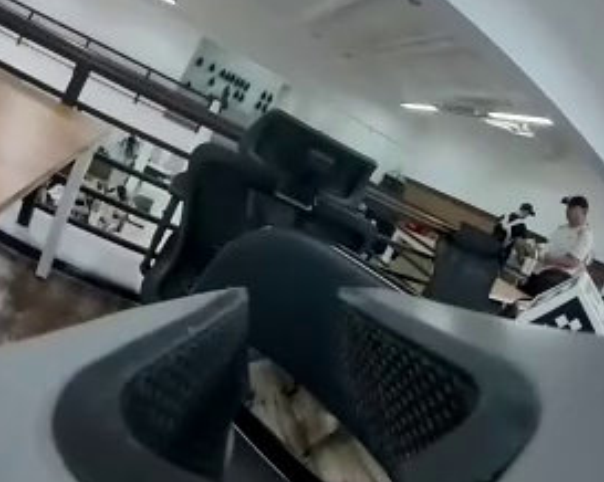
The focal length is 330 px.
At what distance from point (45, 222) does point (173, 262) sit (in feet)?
3.343

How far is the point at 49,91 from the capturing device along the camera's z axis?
3.783 feet

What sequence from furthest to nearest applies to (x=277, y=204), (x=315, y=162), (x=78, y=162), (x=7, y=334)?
1. (x=78, y=162)
2. (x=7, y=334)
3. (x=277, y=204)
4. (x=315, y=162)

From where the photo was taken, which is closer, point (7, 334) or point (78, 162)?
point (7, 334)

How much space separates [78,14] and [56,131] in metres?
5.873

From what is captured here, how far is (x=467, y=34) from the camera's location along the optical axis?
1.668m

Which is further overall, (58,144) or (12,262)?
(12,262)

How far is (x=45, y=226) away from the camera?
144.5 cm

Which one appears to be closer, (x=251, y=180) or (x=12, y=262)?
(x=251, y=180)

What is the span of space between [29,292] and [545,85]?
3.248 m

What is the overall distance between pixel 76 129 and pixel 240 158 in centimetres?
66.7

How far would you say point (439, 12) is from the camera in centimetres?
157.2

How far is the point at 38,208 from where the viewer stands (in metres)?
1.353

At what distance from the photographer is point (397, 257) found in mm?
3356

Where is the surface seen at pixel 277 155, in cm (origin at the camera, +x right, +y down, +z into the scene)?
(-5.8, -19.9, 76.8)

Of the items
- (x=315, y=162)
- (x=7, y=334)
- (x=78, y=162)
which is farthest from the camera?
(x=78, y=162)

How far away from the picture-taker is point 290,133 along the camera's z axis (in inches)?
28.36

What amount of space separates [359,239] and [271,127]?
1.238 ft

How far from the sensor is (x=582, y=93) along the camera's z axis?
210.1 cm

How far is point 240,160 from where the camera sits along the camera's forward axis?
2.500 feet

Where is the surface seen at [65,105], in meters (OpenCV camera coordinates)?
(-0.983, -0.496, 1.106)

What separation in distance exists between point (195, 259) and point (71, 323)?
0.706 m

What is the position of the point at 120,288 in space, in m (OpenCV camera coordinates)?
(-0.850, 0.263, 1.523)
